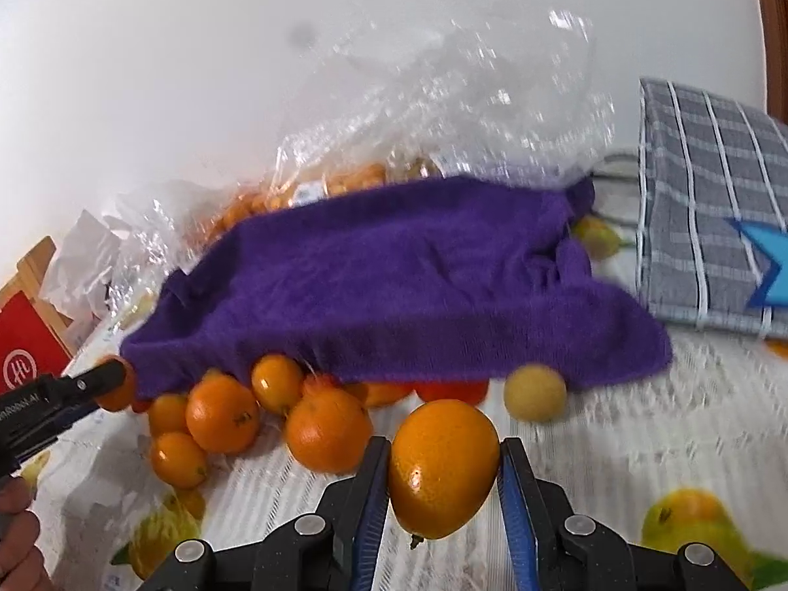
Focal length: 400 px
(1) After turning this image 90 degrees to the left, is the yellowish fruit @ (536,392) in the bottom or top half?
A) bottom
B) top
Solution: B)
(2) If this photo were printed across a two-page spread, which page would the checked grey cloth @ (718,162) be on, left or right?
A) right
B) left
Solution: A)
